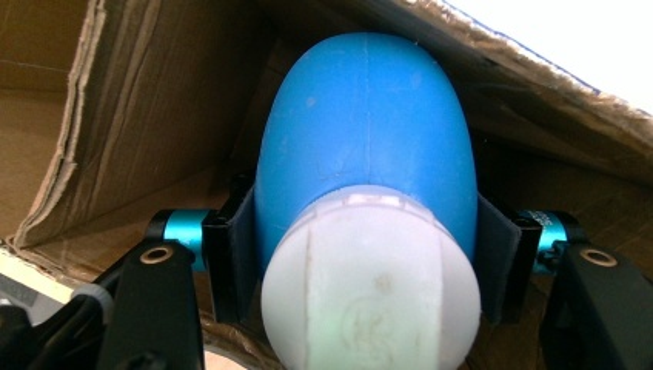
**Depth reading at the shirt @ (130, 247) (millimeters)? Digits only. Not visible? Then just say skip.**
skip

**The spot at (137, 127) and the spot at (48, 211): distance (millimeters)? Digits only.**
35

